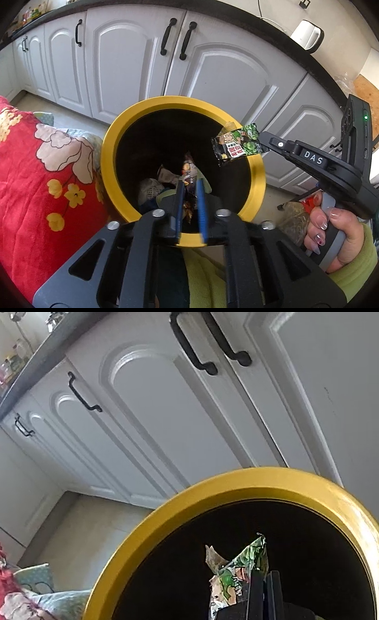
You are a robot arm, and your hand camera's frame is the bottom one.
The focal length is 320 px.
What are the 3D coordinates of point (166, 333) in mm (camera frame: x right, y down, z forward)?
(-42, -196, 450)

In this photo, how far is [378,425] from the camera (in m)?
0.350

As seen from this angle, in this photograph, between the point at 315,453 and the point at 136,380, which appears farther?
the point at 136,380

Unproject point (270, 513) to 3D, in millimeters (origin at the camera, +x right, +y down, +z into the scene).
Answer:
(71, 41, 271)

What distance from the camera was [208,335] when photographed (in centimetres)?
40.9

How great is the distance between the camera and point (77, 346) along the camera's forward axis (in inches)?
23.84

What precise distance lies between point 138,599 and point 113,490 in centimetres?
99.7

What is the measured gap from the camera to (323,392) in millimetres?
369

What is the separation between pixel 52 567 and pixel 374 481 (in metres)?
1.597

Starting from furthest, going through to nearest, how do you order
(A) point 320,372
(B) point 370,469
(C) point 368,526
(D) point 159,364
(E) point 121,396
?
(E) point 121,396, (D) point 159,364, (B) point 370,469, (A) point 320,372, (C) point 368,526

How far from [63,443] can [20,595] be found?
3.065 feet

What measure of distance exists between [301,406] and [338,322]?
0.468ft

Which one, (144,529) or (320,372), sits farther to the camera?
(320,372)

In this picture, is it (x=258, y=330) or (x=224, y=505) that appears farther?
(x=258, y=330)

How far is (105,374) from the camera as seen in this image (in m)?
0.632

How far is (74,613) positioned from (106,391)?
0.506 meters

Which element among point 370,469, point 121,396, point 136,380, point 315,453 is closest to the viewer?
point 370,469

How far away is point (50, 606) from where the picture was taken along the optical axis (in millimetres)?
274

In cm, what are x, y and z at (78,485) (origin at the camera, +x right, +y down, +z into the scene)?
(-56.6, 8.1, 155.1)

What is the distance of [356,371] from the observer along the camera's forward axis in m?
0.316

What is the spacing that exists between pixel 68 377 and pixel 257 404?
0.500 metres

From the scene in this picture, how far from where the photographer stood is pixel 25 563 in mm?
1697

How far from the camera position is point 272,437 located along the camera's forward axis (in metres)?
0.493
